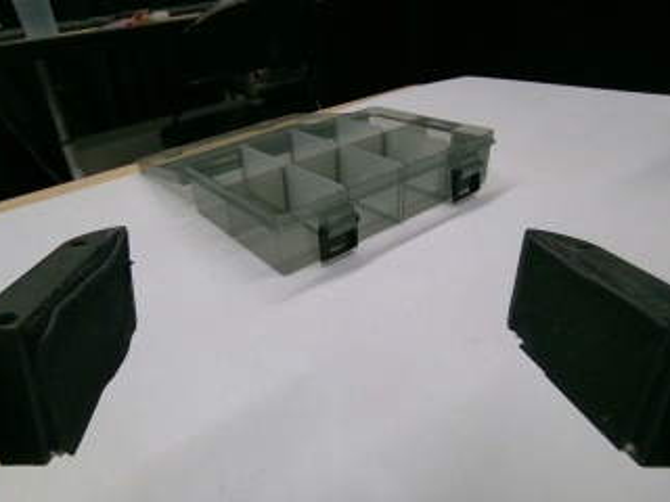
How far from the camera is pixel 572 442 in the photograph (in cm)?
16.8

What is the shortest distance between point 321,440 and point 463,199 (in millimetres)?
227

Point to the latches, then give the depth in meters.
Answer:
(336, 231), 0.267 meters

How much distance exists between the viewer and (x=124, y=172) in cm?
44.2

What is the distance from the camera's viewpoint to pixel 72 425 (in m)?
0.07

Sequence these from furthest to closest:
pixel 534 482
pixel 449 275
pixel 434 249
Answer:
pixel 434 249 → pixel 449 275 → pixel 534 482

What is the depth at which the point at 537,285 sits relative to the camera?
9.1 centimetres

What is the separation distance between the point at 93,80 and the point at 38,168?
0.36m

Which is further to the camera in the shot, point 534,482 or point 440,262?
point 440,262

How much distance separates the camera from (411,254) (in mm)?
282

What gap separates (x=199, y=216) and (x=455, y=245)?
0.19 meters

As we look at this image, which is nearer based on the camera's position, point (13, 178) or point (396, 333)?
point (396, 333)

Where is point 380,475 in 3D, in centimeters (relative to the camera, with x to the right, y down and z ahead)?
(1.5, 7.8, 15.8)

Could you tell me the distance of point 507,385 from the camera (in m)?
0.19

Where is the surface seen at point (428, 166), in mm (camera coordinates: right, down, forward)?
(61, -56, 307)

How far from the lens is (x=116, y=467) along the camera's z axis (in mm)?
160

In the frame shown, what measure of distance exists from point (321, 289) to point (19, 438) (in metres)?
0.20

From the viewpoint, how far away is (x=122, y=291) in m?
0.09
